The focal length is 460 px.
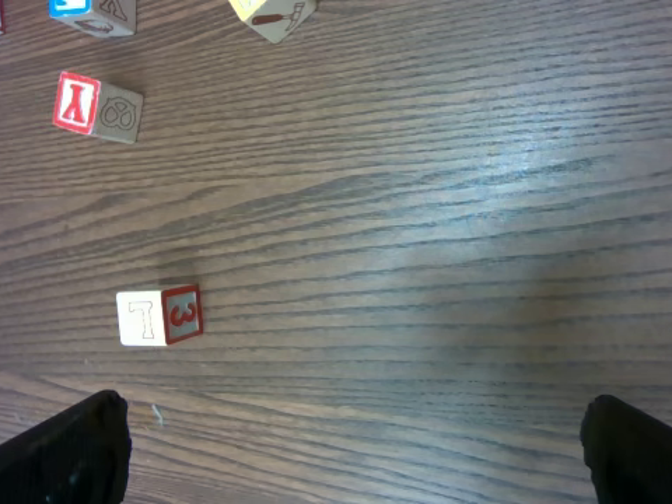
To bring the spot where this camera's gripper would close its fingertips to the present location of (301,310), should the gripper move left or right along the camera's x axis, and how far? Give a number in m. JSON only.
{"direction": "left", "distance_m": 0.024}

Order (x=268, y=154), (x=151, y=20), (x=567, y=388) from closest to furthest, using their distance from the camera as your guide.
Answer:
(x=567, y=388), (x=268, y=154), (x=151, y=20)

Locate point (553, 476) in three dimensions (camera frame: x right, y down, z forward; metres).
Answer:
(0.099, 0.103, 0.200)

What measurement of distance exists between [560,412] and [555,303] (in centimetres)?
5.0

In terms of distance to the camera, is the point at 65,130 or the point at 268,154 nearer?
the point at 268,154

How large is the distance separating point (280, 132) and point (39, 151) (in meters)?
0.18

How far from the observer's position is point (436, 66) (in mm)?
208

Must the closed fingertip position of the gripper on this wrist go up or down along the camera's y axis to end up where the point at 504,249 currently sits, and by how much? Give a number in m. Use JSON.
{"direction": "up", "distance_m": 0.035}

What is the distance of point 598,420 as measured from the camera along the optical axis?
0.09 metres

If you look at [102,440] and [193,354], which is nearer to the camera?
[102,440]

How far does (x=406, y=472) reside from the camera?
227 millimetres

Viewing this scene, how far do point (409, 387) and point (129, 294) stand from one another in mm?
155

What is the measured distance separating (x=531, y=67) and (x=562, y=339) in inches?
4.75

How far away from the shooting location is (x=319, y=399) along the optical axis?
0.799 feet

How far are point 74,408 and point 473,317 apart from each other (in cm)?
16.8

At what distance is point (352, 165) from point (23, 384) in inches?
11.28

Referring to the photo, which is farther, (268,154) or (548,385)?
(268,154)

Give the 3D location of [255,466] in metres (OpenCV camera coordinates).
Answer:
(-0.045, 0.123, 0.262)

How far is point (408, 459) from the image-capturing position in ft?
0.74

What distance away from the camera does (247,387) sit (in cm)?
26.1

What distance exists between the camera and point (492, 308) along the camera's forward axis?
20.6 centimetres

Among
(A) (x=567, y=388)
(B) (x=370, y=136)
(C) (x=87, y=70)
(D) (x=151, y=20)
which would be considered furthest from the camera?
(C) (x=87, y=70)

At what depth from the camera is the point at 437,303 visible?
0.21m

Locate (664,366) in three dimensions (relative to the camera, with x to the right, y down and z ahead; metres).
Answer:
(0.137, 0.048, 0.180)

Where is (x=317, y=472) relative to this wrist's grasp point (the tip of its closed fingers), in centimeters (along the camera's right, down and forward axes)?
(-1.6, 8.5, 15.2)

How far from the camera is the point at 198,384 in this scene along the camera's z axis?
27.4 cm

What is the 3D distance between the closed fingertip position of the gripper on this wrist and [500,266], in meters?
0.13
